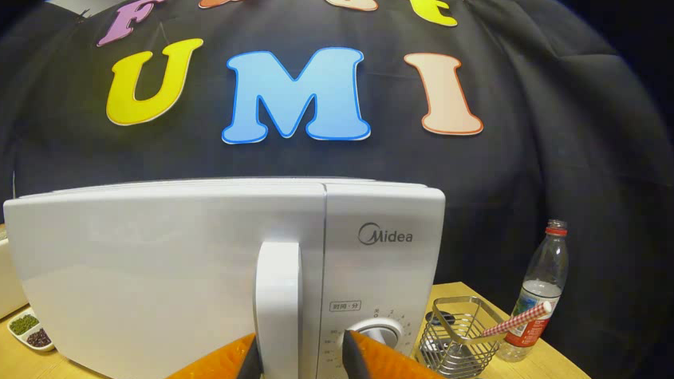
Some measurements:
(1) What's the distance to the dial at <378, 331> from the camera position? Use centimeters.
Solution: roughly 12.9 centimeters
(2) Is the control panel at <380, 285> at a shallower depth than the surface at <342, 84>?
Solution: yes
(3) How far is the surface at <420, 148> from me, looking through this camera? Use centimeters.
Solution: roughly 58.7 centimeters
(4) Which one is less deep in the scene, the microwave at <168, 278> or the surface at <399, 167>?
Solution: the microwave at <168, 278>
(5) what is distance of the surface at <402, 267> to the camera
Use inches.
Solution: roughly 5.2 inches
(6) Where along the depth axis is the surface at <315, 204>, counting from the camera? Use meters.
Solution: roughly 0.123 meters
